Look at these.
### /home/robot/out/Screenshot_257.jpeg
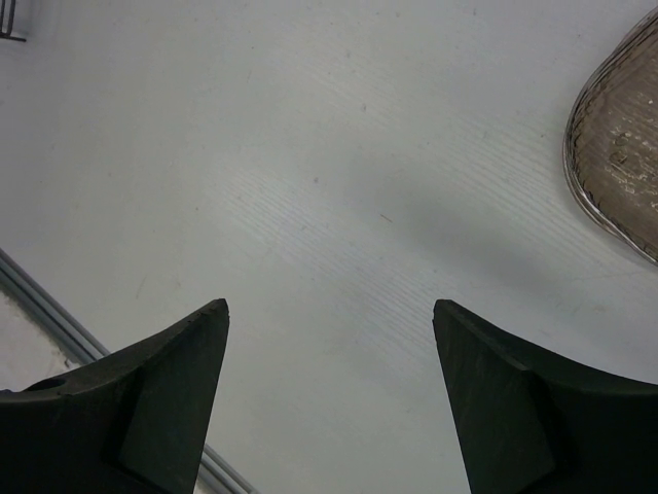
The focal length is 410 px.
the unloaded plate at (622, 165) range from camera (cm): 23.1
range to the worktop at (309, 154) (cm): 31.1
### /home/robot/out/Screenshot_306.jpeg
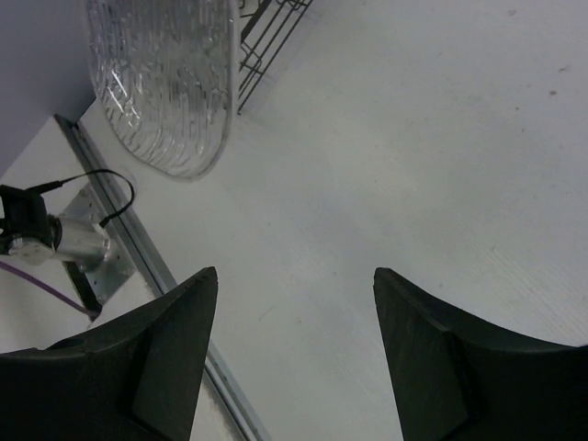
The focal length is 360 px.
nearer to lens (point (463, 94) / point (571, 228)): point (571, 228)
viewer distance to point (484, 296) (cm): 35.9
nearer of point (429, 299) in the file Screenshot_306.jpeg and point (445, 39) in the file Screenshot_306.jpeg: point (429, 299) in the file Screenshot_306.jpeg
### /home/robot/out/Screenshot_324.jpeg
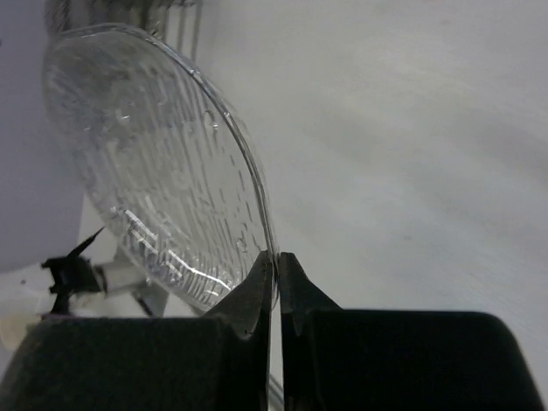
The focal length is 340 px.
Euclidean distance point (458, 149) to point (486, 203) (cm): 4.8
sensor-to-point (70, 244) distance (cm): 86.6
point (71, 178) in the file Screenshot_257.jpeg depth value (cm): 41.0
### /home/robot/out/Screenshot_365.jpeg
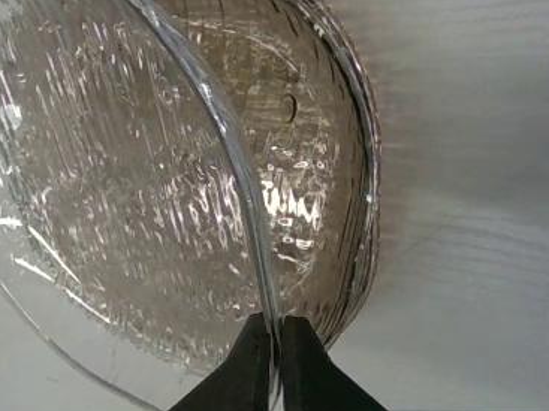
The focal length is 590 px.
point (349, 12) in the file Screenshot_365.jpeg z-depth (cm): 17.5
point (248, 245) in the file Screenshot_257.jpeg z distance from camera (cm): 33.8
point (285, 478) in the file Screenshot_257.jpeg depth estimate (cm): 34.5
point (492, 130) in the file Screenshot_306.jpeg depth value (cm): 38.4
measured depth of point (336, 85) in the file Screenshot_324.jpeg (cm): 34.3
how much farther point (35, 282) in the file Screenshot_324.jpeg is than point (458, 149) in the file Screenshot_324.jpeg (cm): 25.7
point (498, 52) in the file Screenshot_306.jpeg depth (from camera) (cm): 39.6
